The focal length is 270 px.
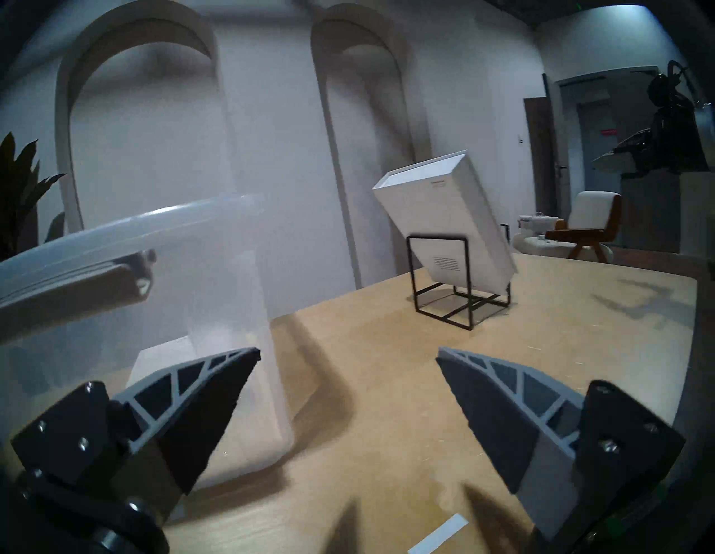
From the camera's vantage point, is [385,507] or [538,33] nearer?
[385,507]

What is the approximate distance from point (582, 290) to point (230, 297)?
1.857ft

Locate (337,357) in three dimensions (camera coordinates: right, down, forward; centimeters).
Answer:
(-2.2, 12.0, 39.4)

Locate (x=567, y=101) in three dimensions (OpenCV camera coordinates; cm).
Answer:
(381.0, -309.3, 395.5)

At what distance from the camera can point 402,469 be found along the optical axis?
207 mm

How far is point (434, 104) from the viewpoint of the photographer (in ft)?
5.839

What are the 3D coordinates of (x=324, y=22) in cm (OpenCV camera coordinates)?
(-17.8, -162.1, 149.2)

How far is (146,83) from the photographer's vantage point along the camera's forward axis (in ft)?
3.578

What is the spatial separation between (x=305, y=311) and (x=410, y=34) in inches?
81.13

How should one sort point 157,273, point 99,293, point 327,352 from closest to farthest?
1. point 99,293
2. point 157,273
3. point 327,352

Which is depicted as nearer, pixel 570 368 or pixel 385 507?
pixel 385 507

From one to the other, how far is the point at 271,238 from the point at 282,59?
0.922 meters

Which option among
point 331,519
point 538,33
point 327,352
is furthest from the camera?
point 538,33

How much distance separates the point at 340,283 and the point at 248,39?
137.0 cm

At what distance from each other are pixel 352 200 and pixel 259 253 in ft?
2.424

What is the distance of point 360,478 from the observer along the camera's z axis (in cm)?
20.6

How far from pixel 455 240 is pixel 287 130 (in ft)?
4.121

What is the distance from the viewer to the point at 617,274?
0.467 metres

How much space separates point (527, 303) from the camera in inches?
17.46

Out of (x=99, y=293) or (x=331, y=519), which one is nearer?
(x=99, y=293)

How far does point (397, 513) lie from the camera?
6.73 inches

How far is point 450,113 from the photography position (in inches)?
73.53

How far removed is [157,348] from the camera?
160mm
